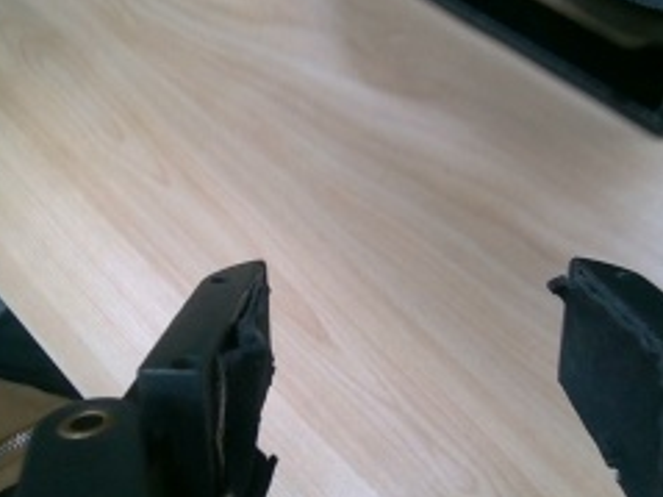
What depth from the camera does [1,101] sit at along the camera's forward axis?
0.434 meters

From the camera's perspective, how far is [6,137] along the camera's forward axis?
42.4cm

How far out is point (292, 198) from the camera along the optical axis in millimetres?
348

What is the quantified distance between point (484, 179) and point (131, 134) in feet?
0.736

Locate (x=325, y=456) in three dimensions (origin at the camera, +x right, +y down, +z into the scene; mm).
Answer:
(-3, 107, 308)

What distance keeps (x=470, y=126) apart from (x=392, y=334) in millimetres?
121

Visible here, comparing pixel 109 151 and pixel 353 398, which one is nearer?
pixel 353 398

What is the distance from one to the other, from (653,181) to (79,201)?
1.103 ft

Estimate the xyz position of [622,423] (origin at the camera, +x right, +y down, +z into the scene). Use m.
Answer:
(0.041, 0.024, 0.081)

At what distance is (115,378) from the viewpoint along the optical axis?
1.163 ft

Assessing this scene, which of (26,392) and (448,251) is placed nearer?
(448,251)

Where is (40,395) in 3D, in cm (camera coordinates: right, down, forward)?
(-19.7, 10.0, 41.6)

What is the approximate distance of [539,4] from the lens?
1.060ft

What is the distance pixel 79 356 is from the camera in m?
0.365

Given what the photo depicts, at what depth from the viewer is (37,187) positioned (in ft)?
1.330

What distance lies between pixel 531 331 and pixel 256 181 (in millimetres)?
176

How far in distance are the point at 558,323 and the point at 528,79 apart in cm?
13.4

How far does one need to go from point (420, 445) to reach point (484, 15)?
0.767ft

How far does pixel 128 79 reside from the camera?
405 mm

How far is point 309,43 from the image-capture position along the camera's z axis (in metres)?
0.371
